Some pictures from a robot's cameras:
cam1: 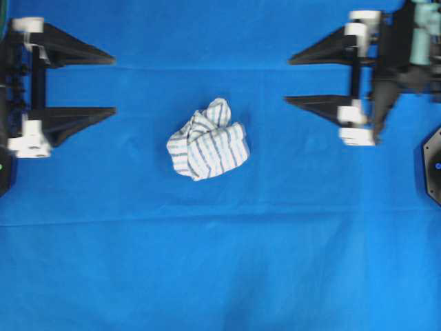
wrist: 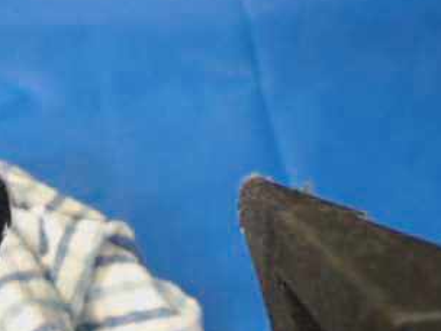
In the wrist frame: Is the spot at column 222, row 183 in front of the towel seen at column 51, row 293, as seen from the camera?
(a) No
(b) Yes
(a) No

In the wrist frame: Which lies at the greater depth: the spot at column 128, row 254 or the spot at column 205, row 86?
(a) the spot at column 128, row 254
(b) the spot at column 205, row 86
(b) the spot at column 205, row 86

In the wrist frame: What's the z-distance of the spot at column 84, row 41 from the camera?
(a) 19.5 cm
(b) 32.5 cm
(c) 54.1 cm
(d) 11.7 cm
(c) 54.1 cm

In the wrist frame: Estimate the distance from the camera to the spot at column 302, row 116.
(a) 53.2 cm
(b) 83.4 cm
(a) 53.2 cm

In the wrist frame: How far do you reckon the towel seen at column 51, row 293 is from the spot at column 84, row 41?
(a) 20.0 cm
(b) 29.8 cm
(a) 20.0 cm

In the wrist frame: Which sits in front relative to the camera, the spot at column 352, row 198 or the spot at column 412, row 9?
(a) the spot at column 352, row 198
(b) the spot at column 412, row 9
(a) the spot at column 352, row 198

